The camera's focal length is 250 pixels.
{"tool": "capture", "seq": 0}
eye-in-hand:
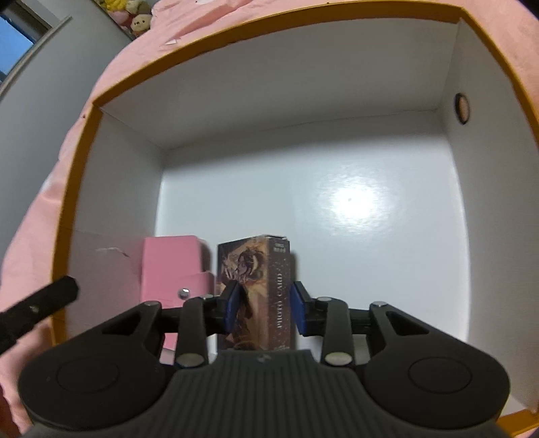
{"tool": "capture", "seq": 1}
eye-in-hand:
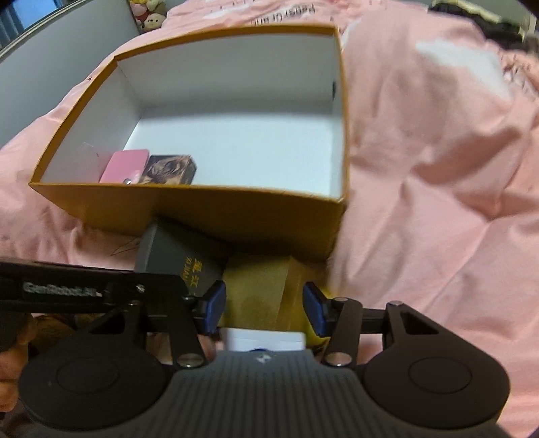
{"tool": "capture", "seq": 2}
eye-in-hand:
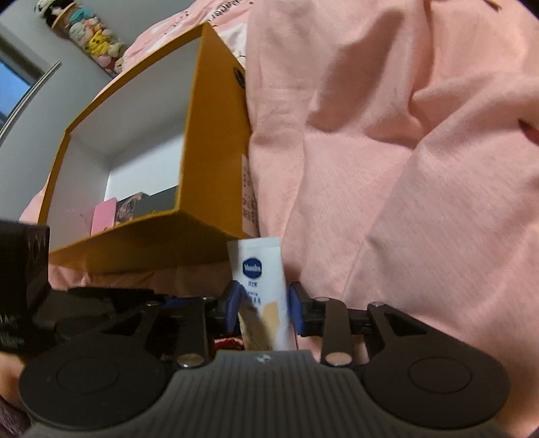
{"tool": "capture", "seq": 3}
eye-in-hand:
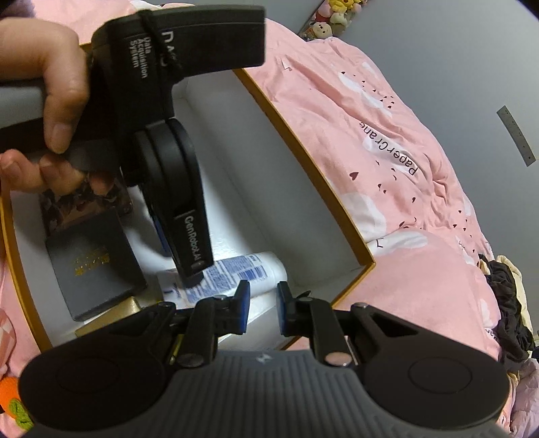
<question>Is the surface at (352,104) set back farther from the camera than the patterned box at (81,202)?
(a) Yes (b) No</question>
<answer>a</answer>
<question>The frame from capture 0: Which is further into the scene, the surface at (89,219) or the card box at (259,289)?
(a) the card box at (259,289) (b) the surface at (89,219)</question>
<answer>b</answer>
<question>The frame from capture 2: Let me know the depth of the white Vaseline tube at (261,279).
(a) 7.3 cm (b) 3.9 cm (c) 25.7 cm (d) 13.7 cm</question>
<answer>d</answer>
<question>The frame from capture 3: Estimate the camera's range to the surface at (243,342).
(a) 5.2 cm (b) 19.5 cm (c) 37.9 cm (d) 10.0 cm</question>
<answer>b</answer>
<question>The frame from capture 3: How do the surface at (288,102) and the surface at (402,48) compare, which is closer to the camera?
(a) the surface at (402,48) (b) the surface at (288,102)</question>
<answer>b</answer>
